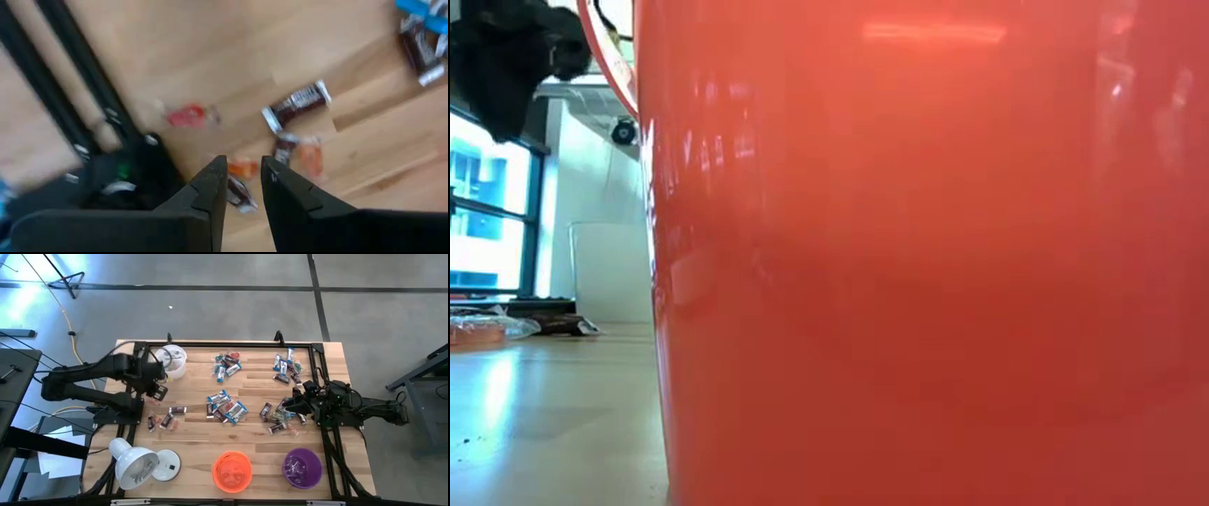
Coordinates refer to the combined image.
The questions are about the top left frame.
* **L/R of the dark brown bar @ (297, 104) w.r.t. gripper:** right
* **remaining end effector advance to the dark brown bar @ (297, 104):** 177 millimetres
